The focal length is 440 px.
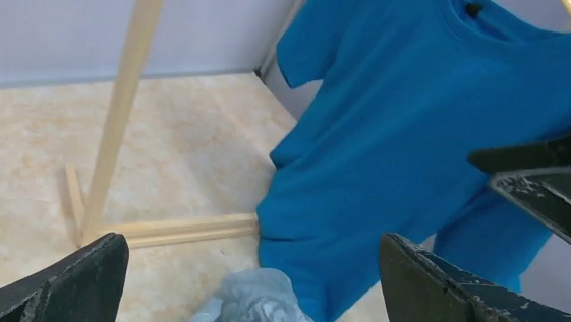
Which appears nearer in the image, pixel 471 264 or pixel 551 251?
pixel 471 264

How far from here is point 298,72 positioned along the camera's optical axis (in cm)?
71.6

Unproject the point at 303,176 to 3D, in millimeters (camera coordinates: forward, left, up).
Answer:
(645, -25, -23)

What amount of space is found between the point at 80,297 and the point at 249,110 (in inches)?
33.54

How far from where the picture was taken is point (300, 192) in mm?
646

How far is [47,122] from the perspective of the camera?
2.178ft

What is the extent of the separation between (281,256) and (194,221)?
14.3 centimetres

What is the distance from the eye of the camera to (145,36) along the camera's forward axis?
0.35 meters

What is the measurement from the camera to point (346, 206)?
60.4cm

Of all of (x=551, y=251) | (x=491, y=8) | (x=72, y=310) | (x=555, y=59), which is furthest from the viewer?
(x=551, y=251)

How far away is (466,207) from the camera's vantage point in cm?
50.5

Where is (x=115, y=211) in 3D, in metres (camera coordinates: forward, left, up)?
(0.608, 0.243, -0.073)

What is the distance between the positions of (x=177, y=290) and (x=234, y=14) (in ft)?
1.97

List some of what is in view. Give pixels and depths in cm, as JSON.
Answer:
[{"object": "blue shirt", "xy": [422, 117], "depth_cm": 52.6}, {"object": "wooden rack", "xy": [127, 76], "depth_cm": 37.2}]

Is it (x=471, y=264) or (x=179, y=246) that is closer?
(x=471, y=264)

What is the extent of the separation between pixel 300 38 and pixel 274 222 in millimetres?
285

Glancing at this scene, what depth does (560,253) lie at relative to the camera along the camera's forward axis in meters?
0.75

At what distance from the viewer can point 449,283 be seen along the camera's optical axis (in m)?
0.10
